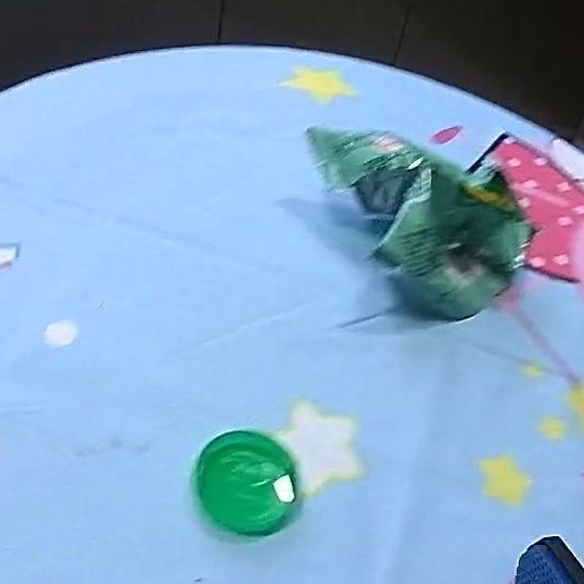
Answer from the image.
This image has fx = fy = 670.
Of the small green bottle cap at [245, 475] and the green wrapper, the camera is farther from the green wrapper.
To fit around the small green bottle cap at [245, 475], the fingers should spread 37 millimeters.
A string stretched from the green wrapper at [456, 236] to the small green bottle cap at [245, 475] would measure 161 millimeters.
